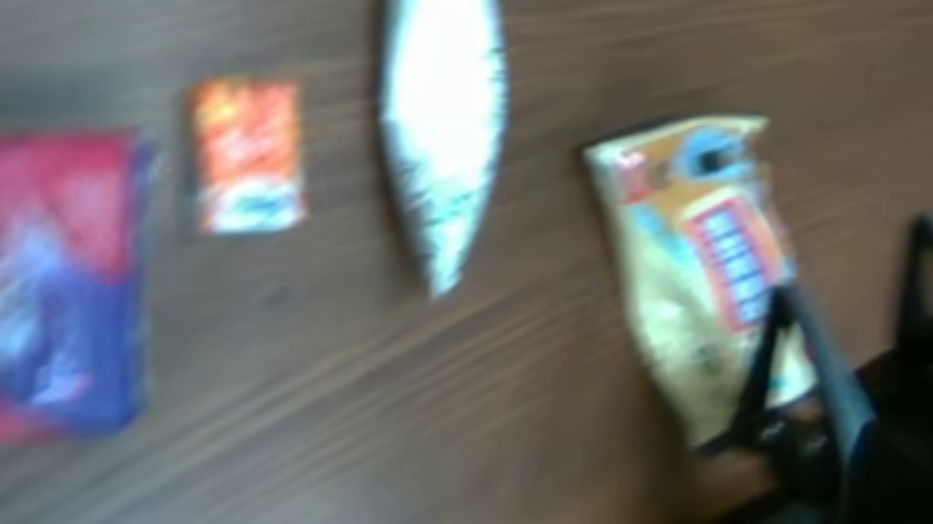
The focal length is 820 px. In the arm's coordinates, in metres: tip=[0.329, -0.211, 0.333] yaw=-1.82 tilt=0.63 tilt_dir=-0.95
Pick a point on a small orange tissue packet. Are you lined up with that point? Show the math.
Small orange tissue packet: pixel (242, 111)
Going straight down, the gripper lands at: (114, 260)
Gap right in the image: about 0.063 m
Gap up in the image: about 0.071 m
Image right, in the arm's axes = (cos(yaw), sin(yaw)) = (cos(-1.82), sin(-1.82)) = (-0.247, -0.969)
Image up, in the arm's axes = (-sin(yaw), cos(yaw)) = (0.969, -0.247)
Move = gap right * image right + gap up * image up = 0.063 * (-0.247, -0.969) + 0.071 * (0.969, -0.247) = (0.053, -0.079) m
New position = tip + move = (0.329, -0.211) + (0.053, -0.079) = (0.382, -0.290) m
Length of the move = sqrt(0.053^2 + (-0.079)^2) = 0.095 m
Lined up (within 0.02 m)? 0.095 >= 0.02, so no
